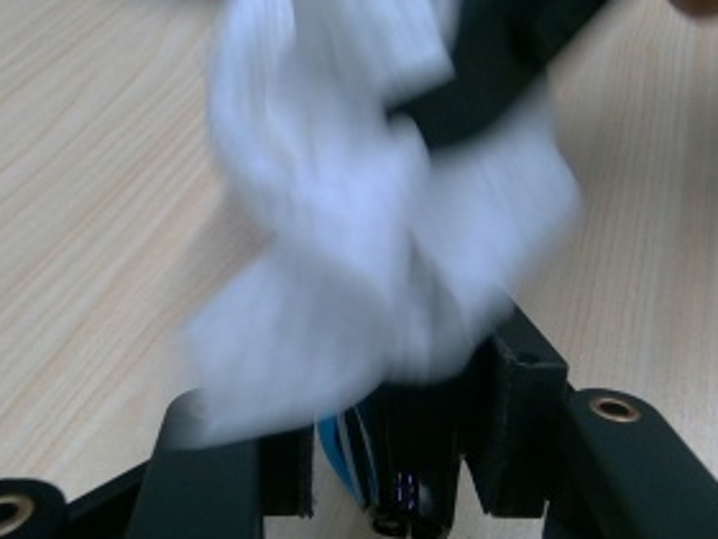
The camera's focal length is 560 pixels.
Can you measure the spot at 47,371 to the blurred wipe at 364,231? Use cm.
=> 12.6 centimeters
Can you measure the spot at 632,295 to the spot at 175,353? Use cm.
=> 13.0 centimeters
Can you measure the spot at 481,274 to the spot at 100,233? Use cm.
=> 15.2 centimeters
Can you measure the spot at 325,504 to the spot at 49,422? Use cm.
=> 7.7 centimeters
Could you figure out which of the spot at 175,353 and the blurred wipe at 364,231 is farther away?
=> the spot at 175,353
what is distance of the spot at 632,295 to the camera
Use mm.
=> 160 millimeters
